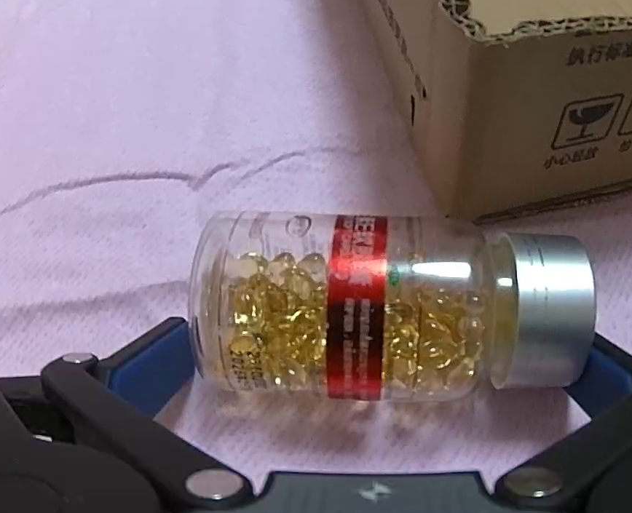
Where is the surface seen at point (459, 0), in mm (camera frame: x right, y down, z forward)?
(33, -59, 113)

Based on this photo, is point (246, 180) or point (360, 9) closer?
point (246, 180)

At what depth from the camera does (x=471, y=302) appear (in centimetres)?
11.0

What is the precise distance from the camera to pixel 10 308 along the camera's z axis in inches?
6.53

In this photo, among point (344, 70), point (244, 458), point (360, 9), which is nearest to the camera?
point (244, 458)

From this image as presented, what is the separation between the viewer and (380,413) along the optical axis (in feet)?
0.47

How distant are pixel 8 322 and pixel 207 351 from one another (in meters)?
0.09

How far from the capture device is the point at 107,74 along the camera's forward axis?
22.3 centimetres

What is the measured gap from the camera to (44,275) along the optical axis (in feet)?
0.56

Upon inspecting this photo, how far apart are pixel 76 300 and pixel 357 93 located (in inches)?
5.06

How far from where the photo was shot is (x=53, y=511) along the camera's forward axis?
0.179 ft

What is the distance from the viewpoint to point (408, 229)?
118 mm

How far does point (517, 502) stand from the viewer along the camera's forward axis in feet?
0.19

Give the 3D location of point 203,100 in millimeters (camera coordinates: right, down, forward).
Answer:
(-46, -62, 208)

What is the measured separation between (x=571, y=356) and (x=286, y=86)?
0.15m

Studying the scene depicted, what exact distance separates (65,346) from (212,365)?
0.07 metres

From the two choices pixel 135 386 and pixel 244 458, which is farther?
pixel 244 458
